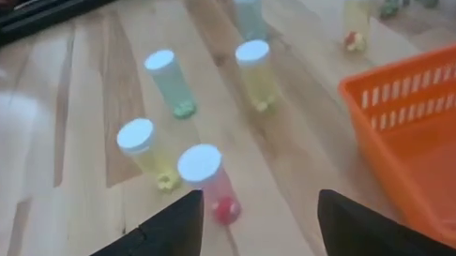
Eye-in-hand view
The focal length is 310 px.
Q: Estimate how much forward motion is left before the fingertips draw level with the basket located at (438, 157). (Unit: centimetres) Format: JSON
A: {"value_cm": 9.6}
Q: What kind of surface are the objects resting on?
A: A light wooden surface
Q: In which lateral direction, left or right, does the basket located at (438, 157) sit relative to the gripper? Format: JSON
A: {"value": "right"}
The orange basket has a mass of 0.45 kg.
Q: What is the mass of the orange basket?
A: The orange basket has a mass of 0.45 kg.
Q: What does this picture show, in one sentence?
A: A gripper's dark fingers point towards several small translucent green, yellow and pink containers with white tops, standing on a wooden surface beside an orange basket.
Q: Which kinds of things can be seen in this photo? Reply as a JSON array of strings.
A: ["small translucent containers with white tops", "orange slotted basket", "wooden surface", "dark gripper fingers"]
